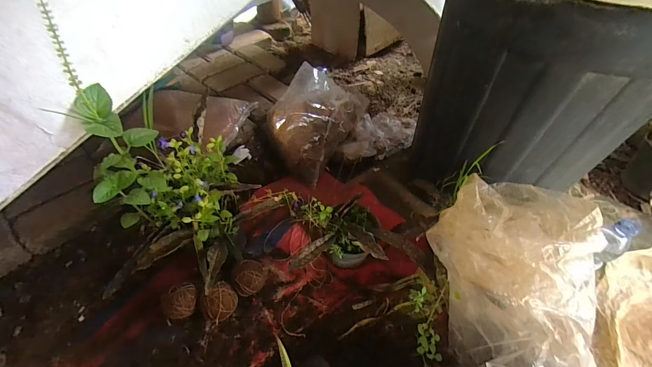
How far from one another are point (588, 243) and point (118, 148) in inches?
28.60

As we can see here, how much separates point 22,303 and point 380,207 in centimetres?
83.5

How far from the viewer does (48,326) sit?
63.7cm

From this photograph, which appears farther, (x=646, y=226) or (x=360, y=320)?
(x=646, y=226)

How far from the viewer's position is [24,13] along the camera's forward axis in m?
0.418

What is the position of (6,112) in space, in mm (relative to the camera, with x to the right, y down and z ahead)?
(-432, -97, 421)

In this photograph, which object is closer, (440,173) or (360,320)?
(360,320)

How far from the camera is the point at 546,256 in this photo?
421 mm

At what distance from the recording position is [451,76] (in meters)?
0.617

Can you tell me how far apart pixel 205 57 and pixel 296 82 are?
654mm

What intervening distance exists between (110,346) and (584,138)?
37.29 inches

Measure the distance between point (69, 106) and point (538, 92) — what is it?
0.729 meters

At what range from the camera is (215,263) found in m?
0.565

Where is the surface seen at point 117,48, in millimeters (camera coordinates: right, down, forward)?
(-328, -212, 487)

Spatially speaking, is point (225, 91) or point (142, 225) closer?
point (142, 225)

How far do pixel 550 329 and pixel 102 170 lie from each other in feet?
2.271

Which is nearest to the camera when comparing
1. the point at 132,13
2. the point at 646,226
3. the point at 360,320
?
the point at 132,13

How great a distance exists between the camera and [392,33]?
4.504 feet

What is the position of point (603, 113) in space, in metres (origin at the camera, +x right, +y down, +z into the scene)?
(0.440, -0.111, 0.492)

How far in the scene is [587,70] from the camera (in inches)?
17.59

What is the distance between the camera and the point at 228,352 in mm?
593

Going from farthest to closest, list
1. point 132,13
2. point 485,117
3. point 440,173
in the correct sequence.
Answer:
point 440,173, point 485,117, point 132,13

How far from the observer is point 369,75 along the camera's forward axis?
125.9 centimetres
